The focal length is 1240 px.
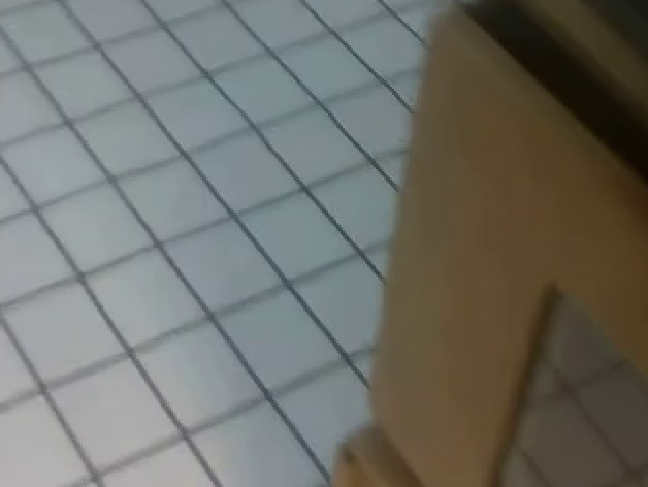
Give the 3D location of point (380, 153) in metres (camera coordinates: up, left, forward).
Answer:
(0.049, -0.031, 0.674)

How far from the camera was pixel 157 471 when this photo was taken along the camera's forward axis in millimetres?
535

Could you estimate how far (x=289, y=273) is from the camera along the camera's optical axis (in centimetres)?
62.0

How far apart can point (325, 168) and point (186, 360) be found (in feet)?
0.468

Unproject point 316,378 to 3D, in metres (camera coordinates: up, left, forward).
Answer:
(-0.063, 0.003, 0.575)

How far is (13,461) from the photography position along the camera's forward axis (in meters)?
0.534

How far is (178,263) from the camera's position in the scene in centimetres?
62.1

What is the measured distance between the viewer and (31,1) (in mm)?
772

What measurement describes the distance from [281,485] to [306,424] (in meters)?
0.034

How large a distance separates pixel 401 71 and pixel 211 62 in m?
0.112

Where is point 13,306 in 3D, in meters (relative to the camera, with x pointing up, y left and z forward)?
(-0.030, 0.149, 0.597)

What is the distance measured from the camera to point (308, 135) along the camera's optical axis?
0.688m

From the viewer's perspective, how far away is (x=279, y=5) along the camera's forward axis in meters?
0.783

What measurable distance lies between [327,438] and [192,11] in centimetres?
33.4

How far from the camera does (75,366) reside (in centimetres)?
57.2

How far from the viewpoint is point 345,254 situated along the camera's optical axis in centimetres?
63.1
